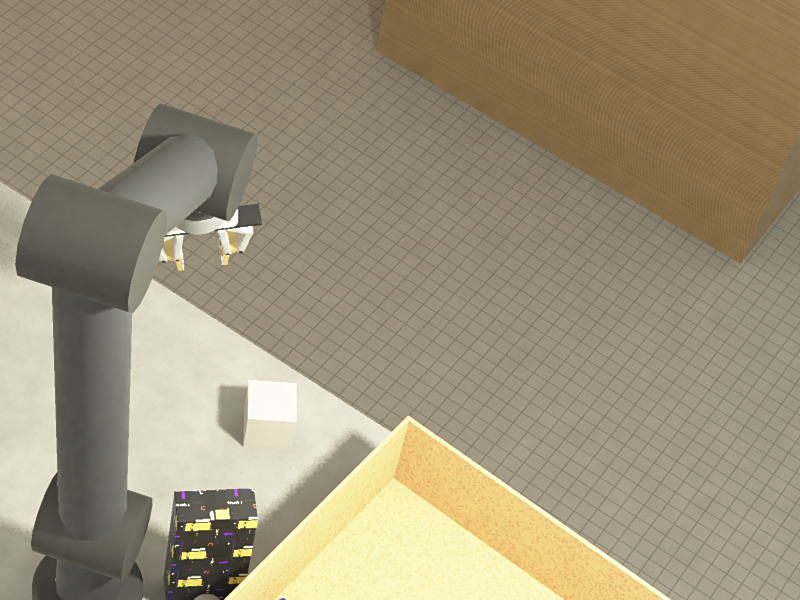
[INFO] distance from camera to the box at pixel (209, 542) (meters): 2.17
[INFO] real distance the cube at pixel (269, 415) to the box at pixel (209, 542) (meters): 0.25
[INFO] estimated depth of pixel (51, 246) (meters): 1.67
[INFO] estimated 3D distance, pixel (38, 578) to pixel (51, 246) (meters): 0.66
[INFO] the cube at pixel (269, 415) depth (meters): 2.38
